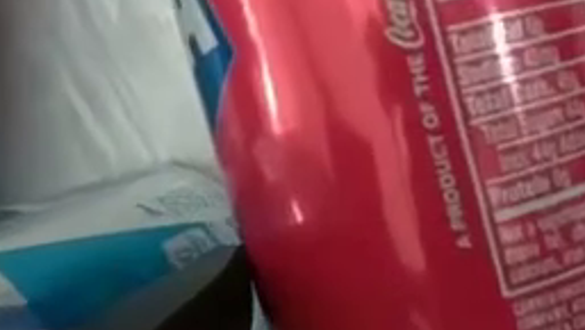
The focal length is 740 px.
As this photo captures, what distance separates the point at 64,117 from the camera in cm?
19.6

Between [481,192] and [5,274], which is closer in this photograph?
[481,192]

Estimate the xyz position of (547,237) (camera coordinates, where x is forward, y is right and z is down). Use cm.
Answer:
(8.6, 3.1, 0.9)

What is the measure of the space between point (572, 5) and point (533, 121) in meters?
0.016

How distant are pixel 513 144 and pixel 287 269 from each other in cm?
3.3

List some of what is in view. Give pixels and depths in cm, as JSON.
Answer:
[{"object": "red can", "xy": [429, 144], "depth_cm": 8.5}]

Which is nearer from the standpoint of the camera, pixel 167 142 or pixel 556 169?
pixel 556 169

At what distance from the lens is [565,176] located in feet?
0.283

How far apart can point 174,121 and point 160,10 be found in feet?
0.085

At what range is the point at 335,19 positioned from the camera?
8.7cm

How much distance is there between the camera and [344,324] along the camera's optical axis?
3.61 inches

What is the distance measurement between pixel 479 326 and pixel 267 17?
0.045 metres

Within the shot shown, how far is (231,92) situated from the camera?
98 millimetres

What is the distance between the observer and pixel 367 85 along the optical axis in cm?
8.6

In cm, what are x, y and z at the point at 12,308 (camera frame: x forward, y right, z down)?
(11.4, -3.9, 2.0)

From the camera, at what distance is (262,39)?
0.302 feet

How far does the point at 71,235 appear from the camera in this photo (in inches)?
5.14

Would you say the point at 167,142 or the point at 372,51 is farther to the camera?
the point at 167,142
